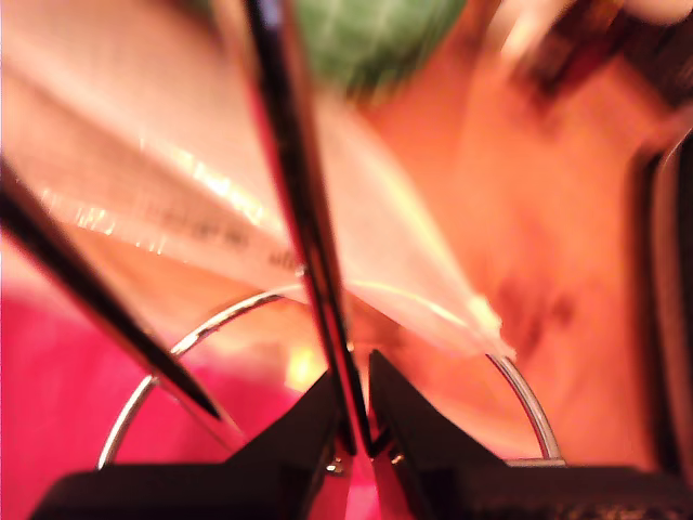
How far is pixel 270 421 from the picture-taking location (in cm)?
19.6

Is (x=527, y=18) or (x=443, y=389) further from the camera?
(x=527, y=18)

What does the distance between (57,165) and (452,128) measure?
7.72 inches

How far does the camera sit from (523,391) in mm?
241

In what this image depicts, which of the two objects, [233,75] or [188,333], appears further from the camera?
[233,75]

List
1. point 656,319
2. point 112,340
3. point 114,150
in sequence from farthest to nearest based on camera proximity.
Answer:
point 656,319 > point 114,150 > point 112,340

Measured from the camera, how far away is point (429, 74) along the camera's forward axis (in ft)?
0.936

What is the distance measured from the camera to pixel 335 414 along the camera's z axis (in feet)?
0.310

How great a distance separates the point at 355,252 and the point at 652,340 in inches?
6.85

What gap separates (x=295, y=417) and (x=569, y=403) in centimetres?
19.9

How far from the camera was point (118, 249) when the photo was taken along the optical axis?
0.199 metres

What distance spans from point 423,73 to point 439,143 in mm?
46

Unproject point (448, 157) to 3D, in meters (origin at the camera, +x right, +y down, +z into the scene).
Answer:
(0.053, -0.058, 0.271)

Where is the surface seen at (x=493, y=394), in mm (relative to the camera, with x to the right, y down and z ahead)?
(67, 63, 235)

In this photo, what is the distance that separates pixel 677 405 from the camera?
241 mm

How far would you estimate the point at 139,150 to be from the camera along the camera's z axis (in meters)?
0.213

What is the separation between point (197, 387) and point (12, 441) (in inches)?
2.47

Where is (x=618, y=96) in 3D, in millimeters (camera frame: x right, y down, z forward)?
(181, -113, 336)

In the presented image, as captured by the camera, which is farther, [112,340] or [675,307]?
[675,307]

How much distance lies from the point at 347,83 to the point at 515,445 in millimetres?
191

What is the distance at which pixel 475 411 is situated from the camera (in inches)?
9.04

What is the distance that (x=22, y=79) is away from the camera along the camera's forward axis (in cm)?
20.4

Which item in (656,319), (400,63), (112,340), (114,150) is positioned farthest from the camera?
(656,319)
